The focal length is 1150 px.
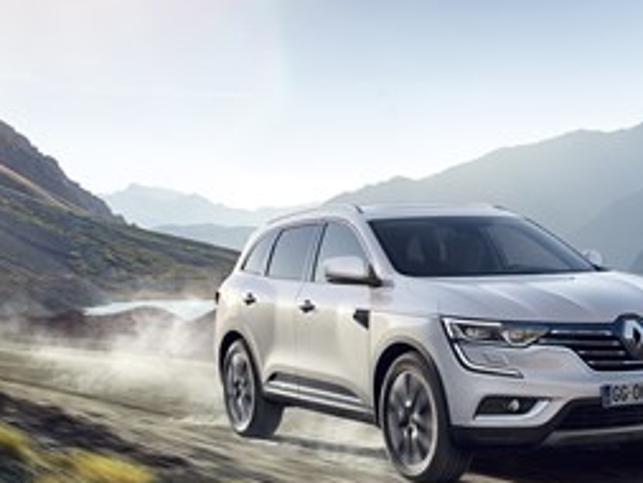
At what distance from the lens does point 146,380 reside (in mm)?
16694

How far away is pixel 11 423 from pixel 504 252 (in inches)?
180

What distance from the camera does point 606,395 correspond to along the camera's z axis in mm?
6803

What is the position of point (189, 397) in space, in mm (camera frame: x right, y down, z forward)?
(-1634, 1950, 14408)

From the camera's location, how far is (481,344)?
7081mm

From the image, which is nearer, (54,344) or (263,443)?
(263,443)

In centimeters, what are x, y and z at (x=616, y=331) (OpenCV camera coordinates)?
(181, 55, 692)

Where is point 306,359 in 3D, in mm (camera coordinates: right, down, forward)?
(-115, 920, 8939)

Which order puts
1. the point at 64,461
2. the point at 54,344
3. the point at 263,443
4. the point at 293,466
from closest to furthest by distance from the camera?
the point at 64,461, the point at 293,466, the point at 263,443, the point at 54,344

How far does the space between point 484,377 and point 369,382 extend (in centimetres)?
122

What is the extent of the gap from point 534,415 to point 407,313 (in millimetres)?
1173

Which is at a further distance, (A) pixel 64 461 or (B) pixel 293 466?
(B) pixel 293 466

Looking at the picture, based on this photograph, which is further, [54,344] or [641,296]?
[54,344]

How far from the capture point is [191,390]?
1528 centimetres

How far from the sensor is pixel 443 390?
7.21 meters

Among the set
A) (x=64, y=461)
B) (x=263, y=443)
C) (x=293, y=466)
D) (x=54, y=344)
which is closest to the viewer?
(x=64, y=461)

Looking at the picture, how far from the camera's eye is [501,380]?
6936 millimetres

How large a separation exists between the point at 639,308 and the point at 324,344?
8.29 ft

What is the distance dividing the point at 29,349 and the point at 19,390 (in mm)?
11485

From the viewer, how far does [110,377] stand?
17616 mm

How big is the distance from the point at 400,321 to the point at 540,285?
37.7 inches

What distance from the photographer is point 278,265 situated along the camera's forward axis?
9.70 metres

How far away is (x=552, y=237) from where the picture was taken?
8.87m
